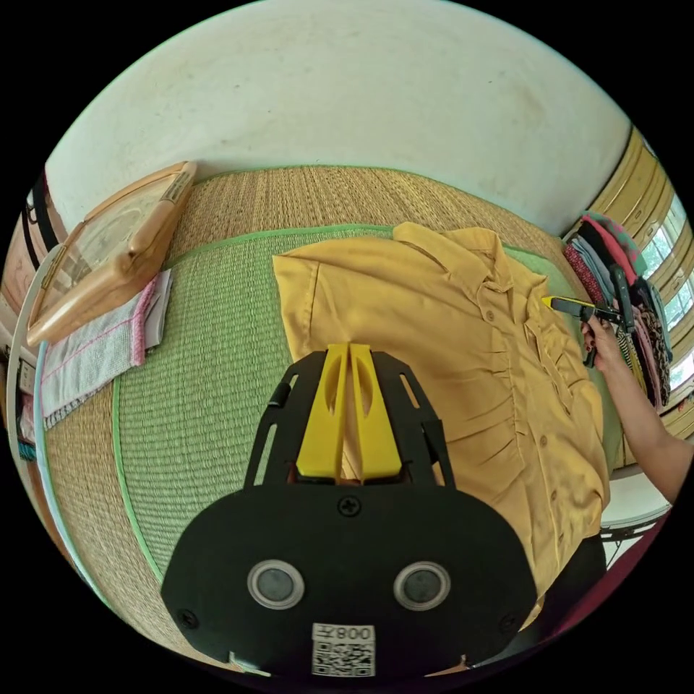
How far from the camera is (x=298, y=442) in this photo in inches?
2.70

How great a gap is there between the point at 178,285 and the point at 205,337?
0.10 meters

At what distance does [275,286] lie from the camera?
216 mm

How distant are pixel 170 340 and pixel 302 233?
21.9cm

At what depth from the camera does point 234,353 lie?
0.599 feet

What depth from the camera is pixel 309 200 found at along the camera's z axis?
293 mm

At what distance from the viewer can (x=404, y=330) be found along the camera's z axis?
0.21 metres

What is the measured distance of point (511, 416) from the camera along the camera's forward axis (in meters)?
0.20

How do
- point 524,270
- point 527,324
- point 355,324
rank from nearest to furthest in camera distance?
point 355,324 < point 527,324 < point 524,270

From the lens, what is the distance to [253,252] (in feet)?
0.75

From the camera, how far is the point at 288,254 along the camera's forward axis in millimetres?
224

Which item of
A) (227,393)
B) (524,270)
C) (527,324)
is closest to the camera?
(227,393)

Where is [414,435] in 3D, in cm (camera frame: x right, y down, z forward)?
(2.5, 3.1, 7.1)

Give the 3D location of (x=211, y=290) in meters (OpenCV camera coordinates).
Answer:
(-0.163, -0.073, 0.202)

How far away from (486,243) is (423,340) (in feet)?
0.90

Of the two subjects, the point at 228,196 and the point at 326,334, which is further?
the point at 228,196

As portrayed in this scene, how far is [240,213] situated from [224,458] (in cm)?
34.6

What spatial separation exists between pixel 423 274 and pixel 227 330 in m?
0.24

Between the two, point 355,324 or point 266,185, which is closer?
point 355,324

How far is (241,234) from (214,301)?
0.12 m

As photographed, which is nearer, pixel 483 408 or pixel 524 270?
pixel 483 408

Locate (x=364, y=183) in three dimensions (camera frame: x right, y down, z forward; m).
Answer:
(0.033, -0.365, 0.349)

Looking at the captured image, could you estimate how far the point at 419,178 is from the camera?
0.42 m
